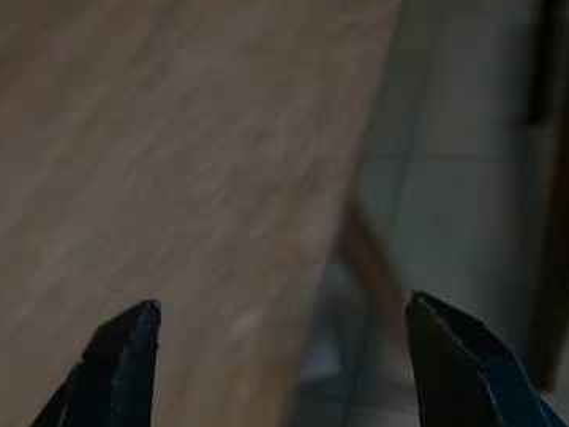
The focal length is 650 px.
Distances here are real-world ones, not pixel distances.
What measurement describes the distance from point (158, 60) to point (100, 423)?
268 mm

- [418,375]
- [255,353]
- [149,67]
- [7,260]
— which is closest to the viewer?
[418,375]

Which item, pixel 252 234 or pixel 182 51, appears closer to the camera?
pixel 252 234

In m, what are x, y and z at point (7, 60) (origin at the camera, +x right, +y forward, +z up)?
(-0.160, 0.362, 0.088)

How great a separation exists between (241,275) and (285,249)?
0.055 ft

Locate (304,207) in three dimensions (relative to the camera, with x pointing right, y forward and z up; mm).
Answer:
(6, 220, 2)

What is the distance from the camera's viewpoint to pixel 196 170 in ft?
0.810

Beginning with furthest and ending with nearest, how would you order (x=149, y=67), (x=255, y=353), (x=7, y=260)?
1. (x=149, y=67)
2. (x=7, y=260)
3. (x=255, y=353)

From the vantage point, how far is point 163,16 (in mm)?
354

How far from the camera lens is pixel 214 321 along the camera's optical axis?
0.193 metres

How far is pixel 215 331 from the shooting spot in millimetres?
190

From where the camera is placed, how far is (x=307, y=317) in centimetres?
18.7

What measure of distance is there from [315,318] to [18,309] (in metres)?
0.103

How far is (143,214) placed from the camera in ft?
0.771

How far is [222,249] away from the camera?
0.214 metres

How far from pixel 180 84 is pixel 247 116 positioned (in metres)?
0.050

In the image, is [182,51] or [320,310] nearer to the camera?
[320,310]

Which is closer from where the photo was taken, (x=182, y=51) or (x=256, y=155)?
(x=256, y=155)

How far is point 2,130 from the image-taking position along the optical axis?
30.4 cm

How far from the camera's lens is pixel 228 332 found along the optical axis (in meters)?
0.189

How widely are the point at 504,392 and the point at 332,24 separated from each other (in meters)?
0.246

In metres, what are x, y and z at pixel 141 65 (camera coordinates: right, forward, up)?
(-0.071, 0.319, 0.074)

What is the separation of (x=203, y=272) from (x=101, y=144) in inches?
3.88
